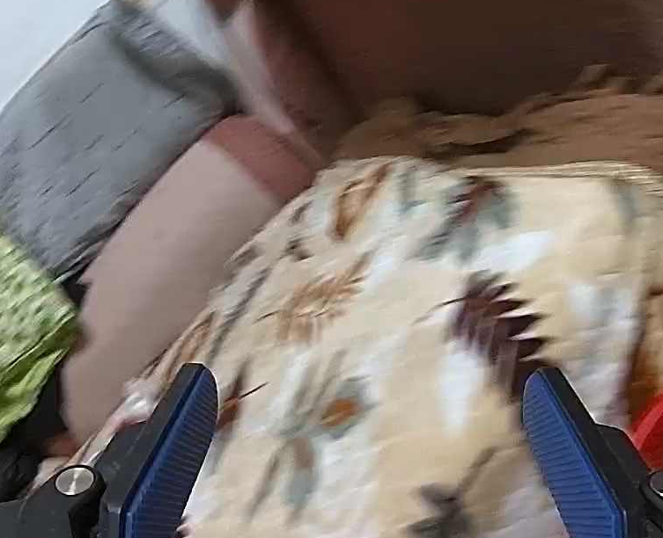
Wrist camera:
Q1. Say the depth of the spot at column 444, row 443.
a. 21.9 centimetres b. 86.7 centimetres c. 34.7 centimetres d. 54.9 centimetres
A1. c. 34.7 centimetres

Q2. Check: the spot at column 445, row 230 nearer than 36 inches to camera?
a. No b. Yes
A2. b. Yes

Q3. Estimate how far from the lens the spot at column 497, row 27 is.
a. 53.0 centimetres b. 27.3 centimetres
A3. a. 53.0 centimetres

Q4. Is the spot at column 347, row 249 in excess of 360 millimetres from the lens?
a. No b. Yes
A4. b. Yes

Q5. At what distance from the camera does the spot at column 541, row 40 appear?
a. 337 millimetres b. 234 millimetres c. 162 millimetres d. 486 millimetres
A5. d. 486 millimetres

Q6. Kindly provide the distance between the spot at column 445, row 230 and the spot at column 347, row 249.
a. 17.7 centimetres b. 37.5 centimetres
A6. a. 17.7 centimetres

